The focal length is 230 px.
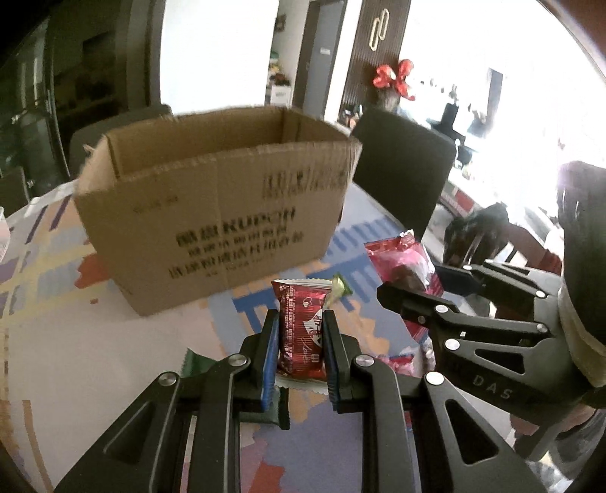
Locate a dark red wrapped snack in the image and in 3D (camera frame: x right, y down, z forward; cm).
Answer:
(301, 334), at (0.1, 3.6, 10.6)

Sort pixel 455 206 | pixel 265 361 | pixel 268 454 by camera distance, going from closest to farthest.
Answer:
pixel 265 361, pixel 268 454, pixel 455 206

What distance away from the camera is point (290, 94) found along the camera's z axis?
9.231 feet

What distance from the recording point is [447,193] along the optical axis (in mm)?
1647

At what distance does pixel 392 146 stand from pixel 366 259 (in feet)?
1.746

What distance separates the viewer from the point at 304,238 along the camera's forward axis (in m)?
0.236

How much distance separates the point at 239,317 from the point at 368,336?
13.1 centimetres

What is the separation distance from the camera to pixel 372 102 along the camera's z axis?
2135 millimetres

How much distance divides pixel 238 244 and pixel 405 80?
9.310ft

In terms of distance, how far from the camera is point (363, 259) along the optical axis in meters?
0.297

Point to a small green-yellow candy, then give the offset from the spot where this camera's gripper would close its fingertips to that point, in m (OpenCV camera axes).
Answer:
(341,290), offset (0.043, 0.000, 0.112)

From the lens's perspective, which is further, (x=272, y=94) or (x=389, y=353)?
(x=272, y=94)

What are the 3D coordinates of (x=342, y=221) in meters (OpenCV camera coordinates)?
(0.064, -0.056, 0.346)

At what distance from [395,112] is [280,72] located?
192.3cm

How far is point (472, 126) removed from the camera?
8.349 feet

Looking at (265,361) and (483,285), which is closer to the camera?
(265,361)

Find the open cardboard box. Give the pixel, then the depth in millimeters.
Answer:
(211,212), 155 millimeters

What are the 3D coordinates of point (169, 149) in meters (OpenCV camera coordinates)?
(-0.150, -0.124, 0.217)

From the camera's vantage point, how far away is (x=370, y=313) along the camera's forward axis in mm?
242

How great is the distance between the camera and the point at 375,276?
0.279m
